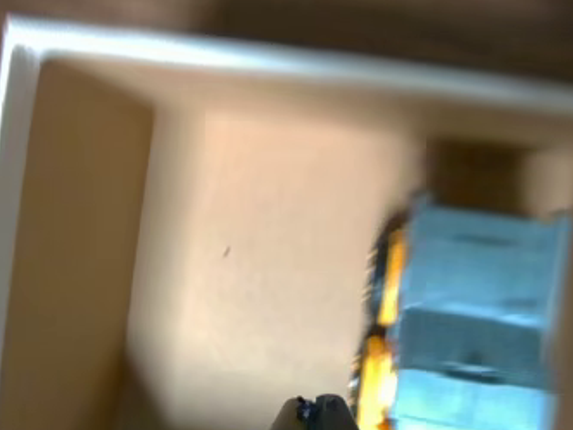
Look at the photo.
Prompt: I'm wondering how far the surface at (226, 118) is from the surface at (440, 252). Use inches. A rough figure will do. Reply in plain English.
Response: From the surface at (440, 252) to the surface at (226, 118) it is 5 inches.

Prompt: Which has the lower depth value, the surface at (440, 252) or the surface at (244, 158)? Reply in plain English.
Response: For the surface at (440, 252) versus the surface at (244, 158), closer to the camera is the surface at (440, 252).

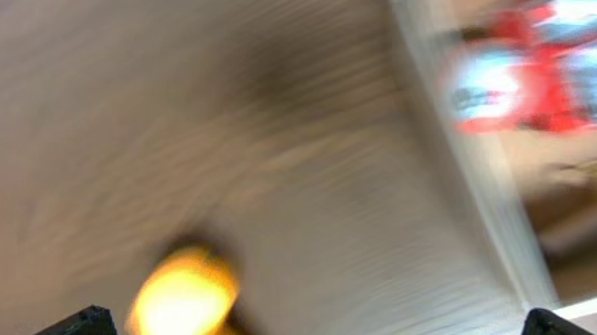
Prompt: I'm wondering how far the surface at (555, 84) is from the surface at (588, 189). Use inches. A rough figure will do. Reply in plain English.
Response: From the surface at (588, 189) to the surface at (555, 84) it is 3 inches.

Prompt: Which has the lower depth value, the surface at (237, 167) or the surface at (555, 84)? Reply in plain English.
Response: For the surface at (237, 167) versus the surface at (555, 84), closer to the camera is the surface at (555, 84).

